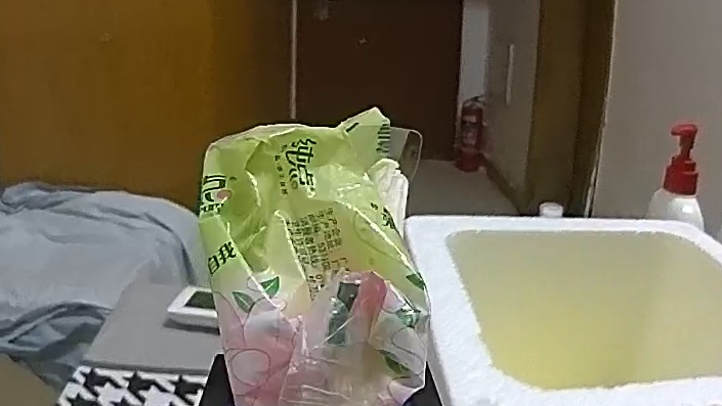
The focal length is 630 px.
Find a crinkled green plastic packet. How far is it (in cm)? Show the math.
Pixel: (321, 292)
Opposite edges: (220, 321), (423, 283)
Apparent span = sqrt((423 - 220)^2 + (321 - 283)^2) = 207 px
True span ≈ 3.7 cm
Distance = focal length * true span / apparent span = 630 * 3.7 / 207 = 11.3 cm
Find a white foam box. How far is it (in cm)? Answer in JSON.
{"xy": [617, 357], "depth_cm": 32.6}
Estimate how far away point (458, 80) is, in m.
3.897
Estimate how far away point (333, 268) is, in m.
0.114
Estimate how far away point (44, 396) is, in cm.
107.1
